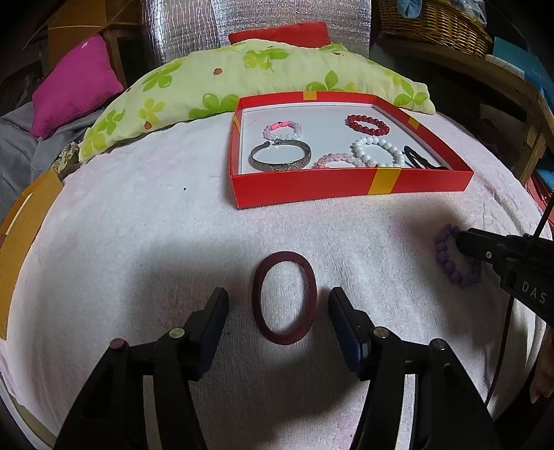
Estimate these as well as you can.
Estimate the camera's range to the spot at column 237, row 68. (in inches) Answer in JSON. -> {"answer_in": 12.2}
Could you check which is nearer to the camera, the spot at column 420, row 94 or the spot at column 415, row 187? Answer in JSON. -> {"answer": "spot at column 415, row 187"}
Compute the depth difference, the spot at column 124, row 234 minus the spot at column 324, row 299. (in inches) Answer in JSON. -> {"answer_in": 1.7}
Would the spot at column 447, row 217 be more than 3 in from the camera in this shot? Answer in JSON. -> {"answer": true}
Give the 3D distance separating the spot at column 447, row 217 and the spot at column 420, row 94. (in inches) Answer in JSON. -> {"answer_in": 17.0}
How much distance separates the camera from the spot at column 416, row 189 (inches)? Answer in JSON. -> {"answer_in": 6.8}
